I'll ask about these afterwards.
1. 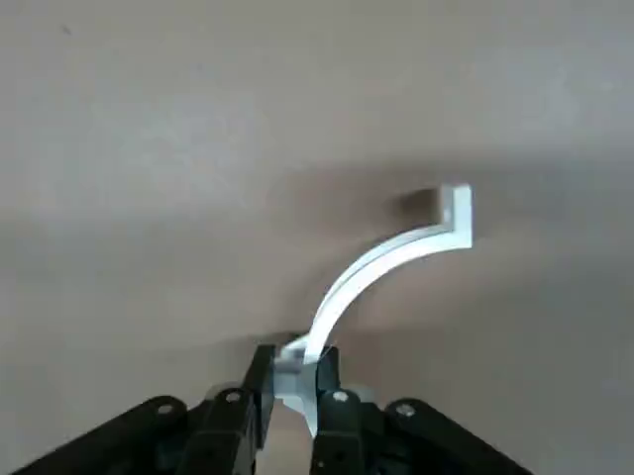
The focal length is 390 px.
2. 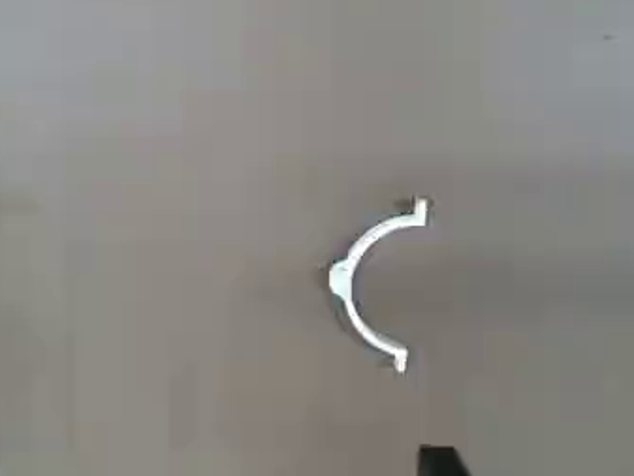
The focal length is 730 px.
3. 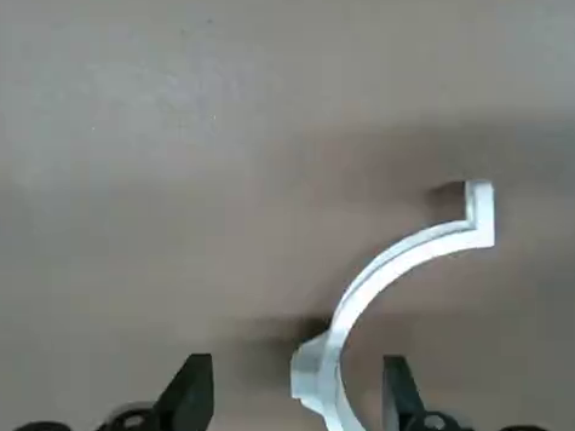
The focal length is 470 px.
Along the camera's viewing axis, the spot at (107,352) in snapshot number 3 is 200 millimeters out.
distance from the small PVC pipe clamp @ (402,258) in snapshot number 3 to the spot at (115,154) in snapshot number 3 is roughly 115 millimeters
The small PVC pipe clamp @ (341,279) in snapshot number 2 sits 641 millimeters from the camera.
